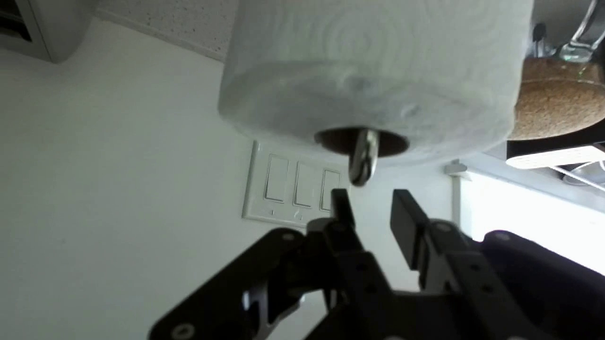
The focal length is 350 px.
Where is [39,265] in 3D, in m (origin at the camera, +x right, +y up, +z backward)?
(-0.274, -0.098, -0.358)

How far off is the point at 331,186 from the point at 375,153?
1.257ft

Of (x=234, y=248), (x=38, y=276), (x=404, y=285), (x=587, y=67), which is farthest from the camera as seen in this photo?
(x=404, y=285)

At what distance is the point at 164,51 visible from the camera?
43.9cm

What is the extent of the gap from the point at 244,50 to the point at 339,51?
36 millimetres

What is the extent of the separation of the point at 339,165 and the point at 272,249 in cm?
43.5

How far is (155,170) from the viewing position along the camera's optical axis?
1.374ft

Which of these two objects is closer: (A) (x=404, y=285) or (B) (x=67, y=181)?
(B) (x=67, y=181)

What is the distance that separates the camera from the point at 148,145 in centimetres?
41.8

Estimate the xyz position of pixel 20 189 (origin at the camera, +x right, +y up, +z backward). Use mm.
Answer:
(-293, -19, -357)

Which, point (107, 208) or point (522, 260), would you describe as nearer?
point (522, 260)

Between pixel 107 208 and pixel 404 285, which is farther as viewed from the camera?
pixel 404 285

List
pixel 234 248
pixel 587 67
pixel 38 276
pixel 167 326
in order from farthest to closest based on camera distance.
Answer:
pixel 234 248 → pixel 38 276 → pixel 587 67 → pixel 167 326

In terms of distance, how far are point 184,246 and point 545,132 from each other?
0.405 meters

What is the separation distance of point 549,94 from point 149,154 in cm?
40.6

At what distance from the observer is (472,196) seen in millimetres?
698

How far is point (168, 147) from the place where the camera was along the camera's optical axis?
429 mm

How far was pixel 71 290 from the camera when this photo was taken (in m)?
0.368

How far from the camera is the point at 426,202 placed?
0.646 meters

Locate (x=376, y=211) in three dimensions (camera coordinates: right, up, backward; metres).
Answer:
(0.120, -0.067, -0.581)

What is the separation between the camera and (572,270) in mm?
102

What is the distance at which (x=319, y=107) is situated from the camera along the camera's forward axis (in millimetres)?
130

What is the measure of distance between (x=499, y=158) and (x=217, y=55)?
579 mm
